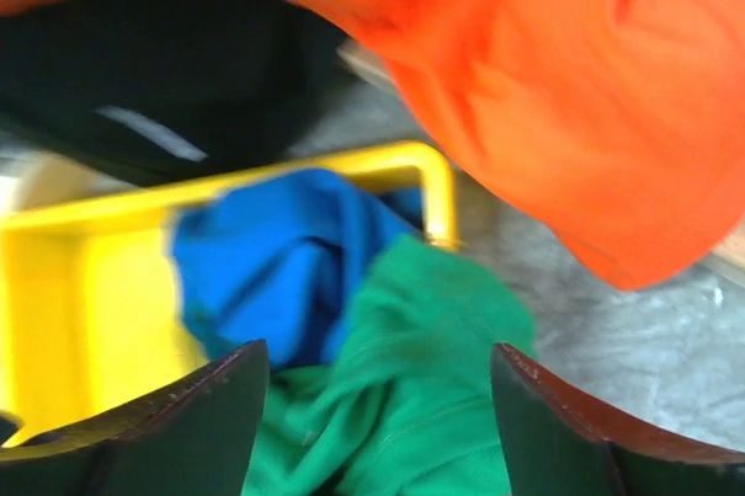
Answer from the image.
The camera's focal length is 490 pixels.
In this photo, the way the blue garment near (273, 259) must go, left or right, to reach the orange T-shirt near (618, 120) is right.
Vertical direction in the photo, the orange T-shirt near (618, 120) to the blue garment near (273, 259): down.
